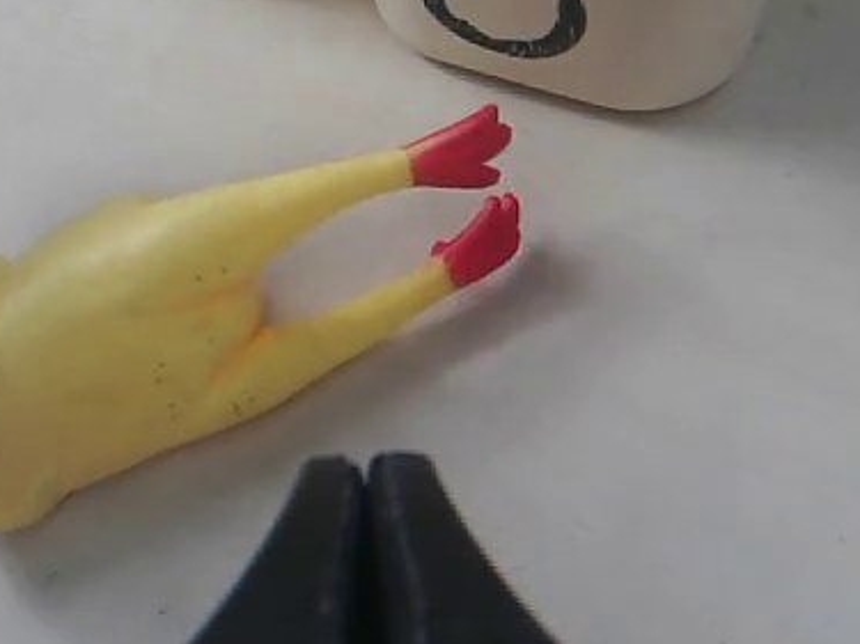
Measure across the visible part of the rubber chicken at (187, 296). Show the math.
Physical size ≈ 8.0 cm
Edges: (142, 199), (246, 419)
Size in pixels = sqrt((246 - 142)^2 + (419 - 199)^2) = 243 px
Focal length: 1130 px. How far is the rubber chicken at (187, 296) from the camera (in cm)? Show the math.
Distance = focal length * physical size / size in pixels = 1130 * 8.0 / 243 = 37.2 cm
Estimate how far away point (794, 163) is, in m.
0.424
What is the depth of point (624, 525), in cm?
35.6
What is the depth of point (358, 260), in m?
0.420
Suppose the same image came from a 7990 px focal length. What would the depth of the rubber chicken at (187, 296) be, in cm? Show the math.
Distance = focal length * physical size / size in pixels = 7990 * 8.0 / 243 = 263.0 cm
